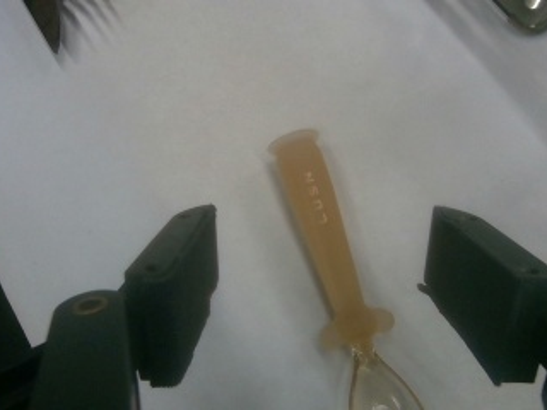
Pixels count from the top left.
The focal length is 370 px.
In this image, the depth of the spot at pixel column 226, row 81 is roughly 16.7 cm.
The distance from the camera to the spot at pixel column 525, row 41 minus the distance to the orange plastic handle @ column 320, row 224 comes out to 2.4 cm.
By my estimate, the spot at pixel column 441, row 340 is 13.6 cm from the camera.
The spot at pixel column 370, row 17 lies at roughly 17.0 cm from the camera.
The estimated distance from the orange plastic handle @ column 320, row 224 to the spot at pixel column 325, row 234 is 0.4 cm.
